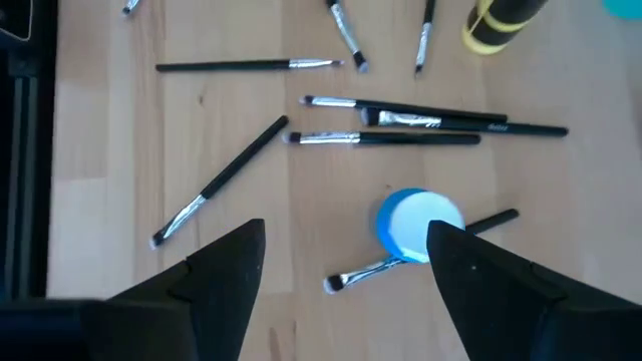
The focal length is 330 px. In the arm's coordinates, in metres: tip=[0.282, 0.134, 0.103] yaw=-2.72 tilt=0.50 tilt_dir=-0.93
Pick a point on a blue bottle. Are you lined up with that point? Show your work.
Blue bottle: at (419, 225)
Spot straight below the gripper: (355, 226)
Gap right in the picture ≈ 0.025 m
Gap up in the picture ≈ 0.003 m
Picture right, in the arm's axes = (cos(yaw), sin(yaw)) = (cos(-2.72), sin(-2.72)) = (-0.912, -0.409)
Picture up, in the arm's axes = (-sin(yaw), cos(yaw)) = (0.409, -0.912)
Move = gap right × picture right + gap up × picture up = 0.025 × (-0.912, -0.409) + 0.003 × (0.409, -0.912) = (-0.022, -0.013) m
Target = tip + move = (0.282, 0.134) + (-0.022, -0.013) = (0.260, 0.121) m
Length of the move = √((-0.022)² + (-0.013)²) = 0.026 m
Lined up (within 0.02 m)? 0.026 ≥ 0.02, so no
